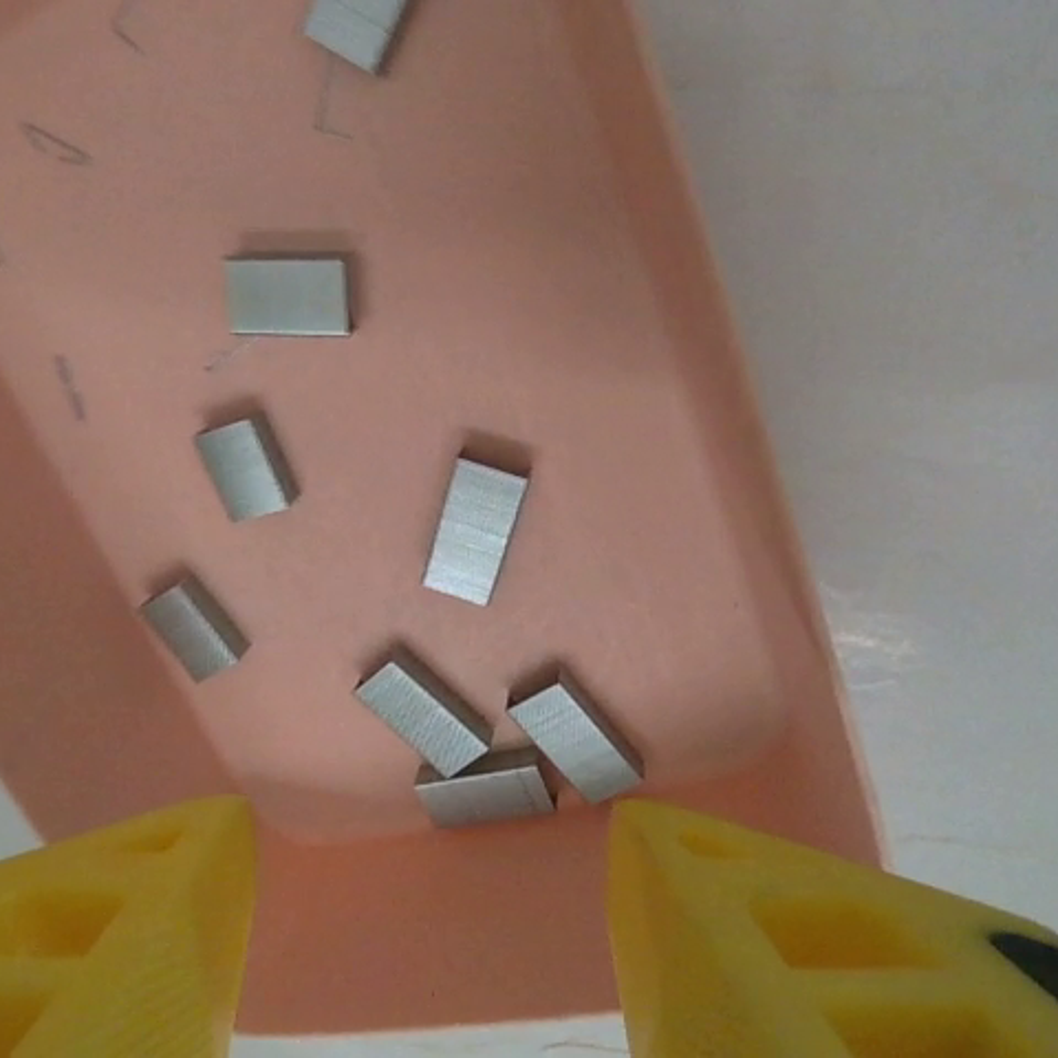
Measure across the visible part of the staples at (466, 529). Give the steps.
Real size ~ 1.3 cm
Endpoints: (439, 521), (509, 542)
Size in the image = sqrt((509 - 439)**2 + (542 - 521)**2) = 73 px
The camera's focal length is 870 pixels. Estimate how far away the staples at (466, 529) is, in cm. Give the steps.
Distance from the camera = focal length * real size / size in the image = 870 * 1.3 / 73 = 15.5 cm
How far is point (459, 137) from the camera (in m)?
0.129
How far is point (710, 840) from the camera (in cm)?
7.9
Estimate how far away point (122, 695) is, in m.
0.164
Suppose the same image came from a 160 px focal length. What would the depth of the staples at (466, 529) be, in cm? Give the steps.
Distance from the camera = focal length * real size / size in the image = 160 * 1.3 / 73 = 2.8 cm
